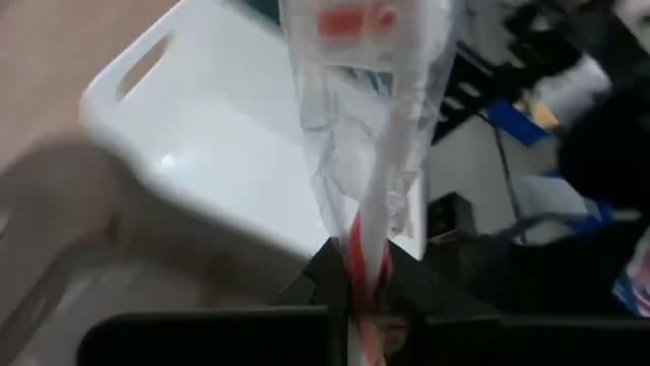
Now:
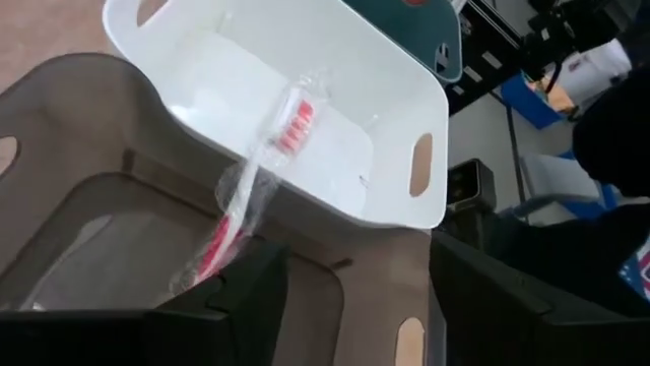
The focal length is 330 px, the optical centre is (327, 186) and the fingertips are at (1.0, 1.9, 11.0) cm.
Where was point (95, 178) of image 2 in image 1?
[81, 240]
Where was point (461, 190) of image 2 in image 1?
[444, 223]
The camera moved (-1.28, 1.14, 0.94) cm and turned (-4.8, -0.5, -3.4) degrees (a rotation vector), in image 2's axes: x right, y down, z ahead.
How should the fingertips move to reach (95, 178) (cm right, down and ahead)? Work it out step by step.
Same point in image 1: (81, 240)
Lens distortion: small, but there's too little parallax to triangulate reliably
Depth ≈ 17.8 cm
Right of the camera ≈ -12.7 cm
Down from the camera ≈ -0.4 cm
From the fingertips = (right, down, depth) - fingertips = (-12.7, -0.4, 17.8) - (1.0, 1.9, 11.0) = (-13.7, -2.3, 6.8) cm
Is that point where the fingertips would close? no
